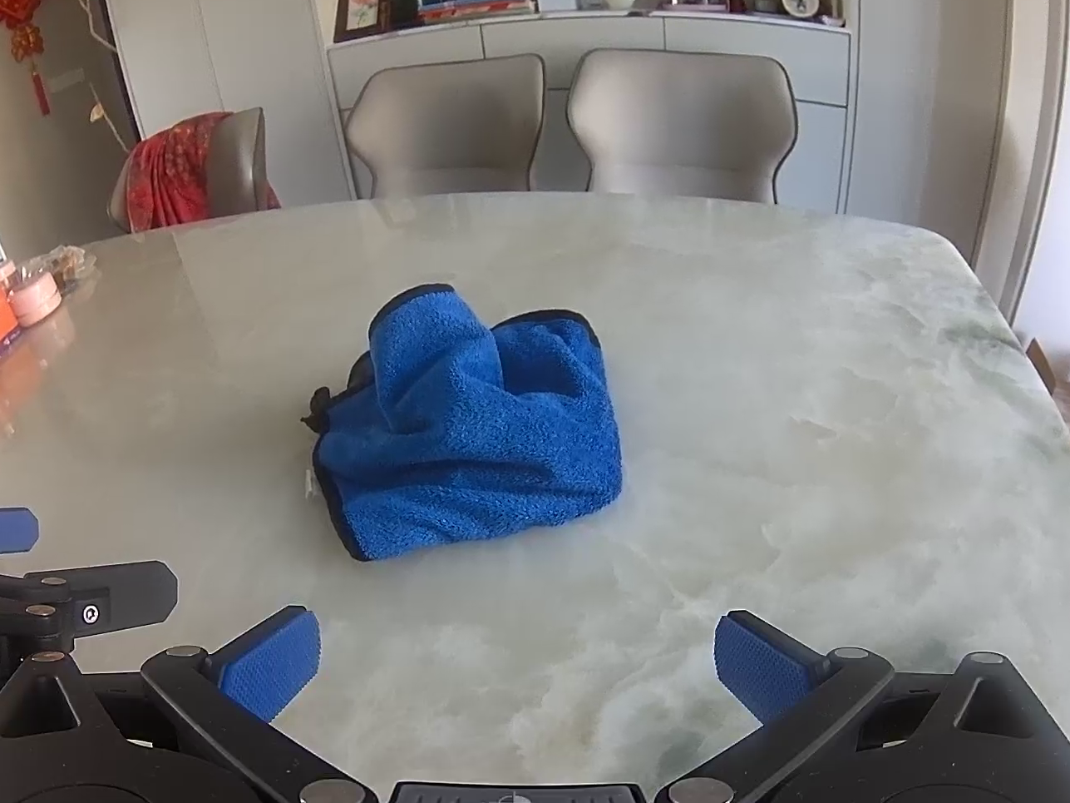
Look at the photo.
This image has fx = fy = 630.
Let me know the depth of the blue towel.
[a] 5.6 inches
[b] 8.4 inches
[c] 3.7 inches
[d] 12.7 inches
[d]
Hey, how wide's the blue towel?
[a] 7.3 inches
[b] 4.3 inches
[a]
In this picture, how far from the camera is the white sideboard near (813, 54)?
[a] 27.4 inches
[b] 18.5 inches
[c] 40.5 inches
[c]
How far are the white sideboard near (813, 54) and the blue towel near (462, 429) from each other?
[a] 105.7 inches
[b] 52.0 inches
[b]
